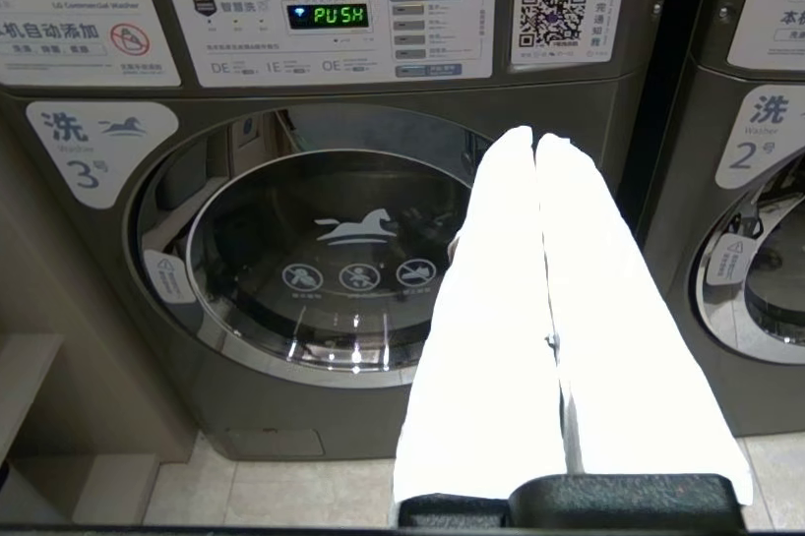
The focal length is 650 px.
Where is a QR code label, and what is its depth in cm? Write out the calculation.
Location: (564, 10)
Edge pixels: (515, 23), (616, 23)
Apparent size = 616 - 515 = 101 px
Physical size ≈ 9.8 cm
Distance = focal length × physical size / apparent size = 650 × 9.8 / 101 = 63.1 cm
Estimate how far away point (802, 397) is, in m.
1.18
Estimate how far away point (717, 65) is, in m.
0.67
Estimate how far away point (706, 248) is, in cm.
86.4
